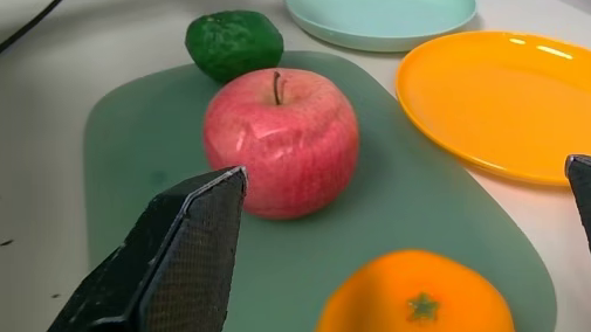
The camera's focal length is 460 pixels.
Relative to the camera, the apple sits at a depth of 21.4 centimeters.
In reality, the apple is 7.6 centimeters wide.
